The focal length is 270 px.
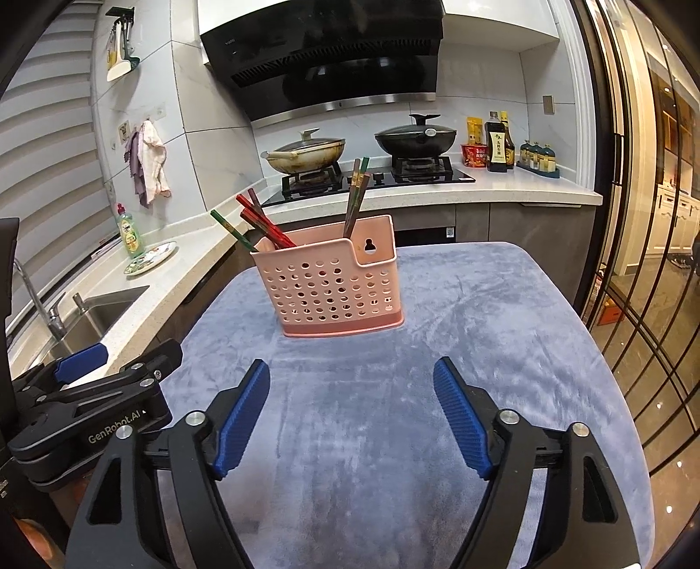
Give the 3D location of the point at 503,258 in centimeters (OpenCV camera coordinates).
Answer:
(30.2, -7.2, 47.6)

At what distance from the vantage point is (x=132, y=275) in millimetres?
610

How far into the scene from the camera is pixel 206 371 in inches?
14.23

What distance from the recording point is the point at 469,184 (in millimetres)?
771

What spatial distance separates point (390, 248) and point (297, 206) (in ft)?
1.784

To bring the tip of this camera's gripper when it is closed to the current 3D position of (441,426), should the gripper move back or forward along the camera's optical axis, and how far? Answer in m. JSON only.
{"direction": "forward", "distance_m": 0.109}

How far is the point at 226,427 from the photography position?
6.5 cm

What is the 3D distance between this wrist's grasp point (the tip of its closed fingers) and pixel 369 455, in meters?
0.157

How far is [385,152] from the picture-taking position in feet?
3.880

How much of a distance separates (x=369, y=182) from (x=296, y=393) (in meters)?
0.782

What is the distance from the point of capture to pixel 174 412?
0.298 m

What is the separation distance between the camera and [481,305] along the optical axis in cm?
37.6

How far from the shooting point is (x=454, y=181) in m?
0.798

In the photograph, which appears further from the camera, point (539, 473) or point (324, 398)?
point (324, 398)

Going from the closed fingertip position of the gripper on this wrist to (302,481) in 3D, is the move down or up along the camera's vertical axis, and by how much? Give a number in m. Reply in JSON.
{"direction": "down", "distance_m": 0.145}

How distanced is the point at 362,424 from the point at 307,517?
115 millimetres

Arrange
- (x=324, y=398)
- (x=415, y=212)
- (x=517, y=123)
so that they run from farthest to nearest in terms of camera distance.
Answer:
1. (x=517, y=123)
2. (x=415, y=212)
3. (x=324, y=398)

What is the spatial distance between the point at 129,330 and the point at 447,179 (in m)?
0.972

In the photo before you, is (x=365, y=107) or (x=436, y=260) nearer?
(x=436, y=260)

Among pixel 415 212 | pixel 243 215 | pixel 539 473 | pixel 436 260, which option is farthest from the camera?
pixel 415 212

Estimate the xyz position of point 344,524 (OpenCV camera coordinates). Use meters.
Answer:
(-0.006, 0.200, 0.172)

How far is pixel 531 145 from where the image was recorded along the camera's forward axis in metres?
0.926

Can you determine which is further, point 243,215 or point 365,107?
point 365,107

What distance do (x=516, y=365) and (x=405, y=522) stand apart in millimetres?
215

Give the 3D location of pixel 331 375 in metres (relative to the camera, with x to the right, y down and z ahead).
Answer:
(-0.025, 0.101, 0.324)

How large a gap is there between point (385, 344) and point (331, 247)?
0.473 feet

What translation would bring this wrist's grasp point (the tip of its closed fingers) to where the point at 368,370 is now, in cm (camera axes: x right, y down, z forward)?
(1.9, 5.7, 19.3)
